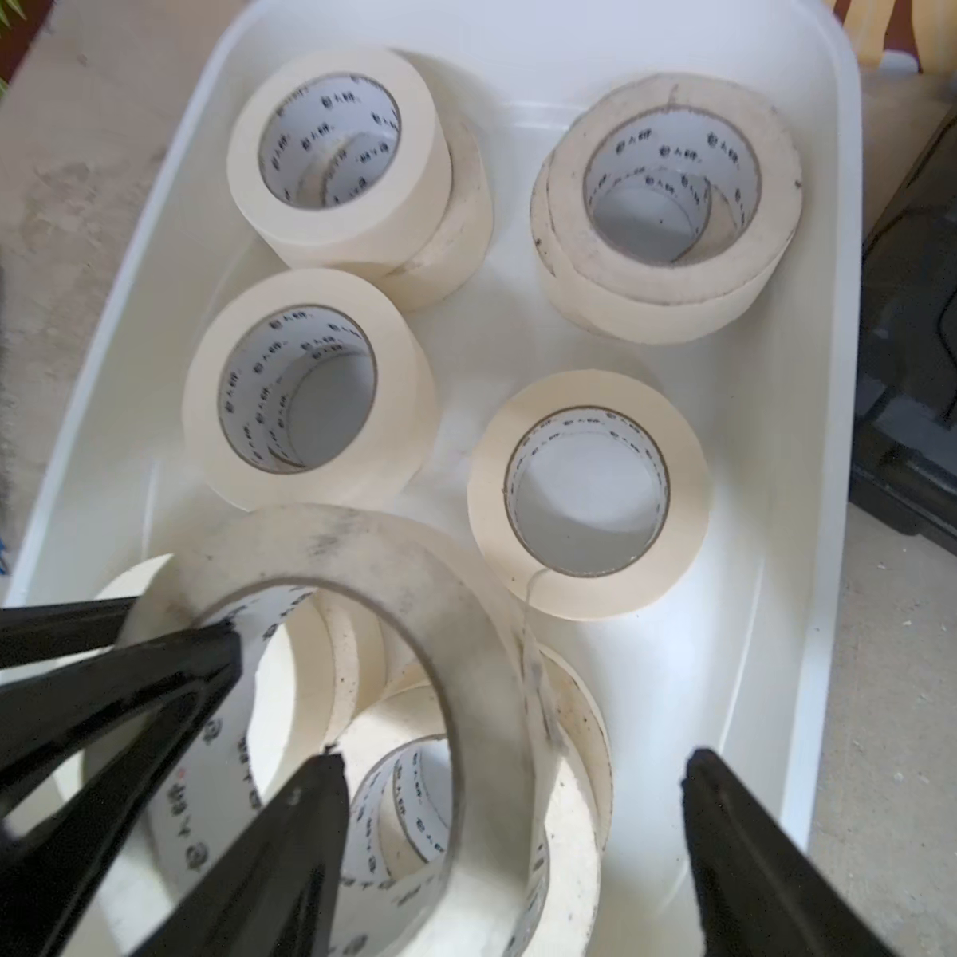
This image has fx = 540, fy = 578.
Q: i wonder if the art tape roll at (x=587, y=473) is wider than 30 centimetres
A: No.
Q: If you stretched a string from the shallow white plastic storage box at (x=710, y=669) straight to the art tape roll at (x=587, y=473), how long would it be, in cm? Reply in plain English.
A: The segment joining the shallow white plastic storage box at (x=710, y=669) and the art tape roll at (x=587, y=473) has a length of 11.1 centimetres.
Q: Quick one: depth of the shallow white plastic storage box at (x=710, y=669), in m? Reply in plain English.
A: The shallow white plastic storage box at (x=710, y=669) appears at a camera distance of 0.261 metres.
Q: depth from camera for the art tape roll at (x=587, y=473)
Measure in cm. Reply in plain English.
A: The camera sees the art tape roll at (x=587, y=473) at a depth of 30.0 centimetres.
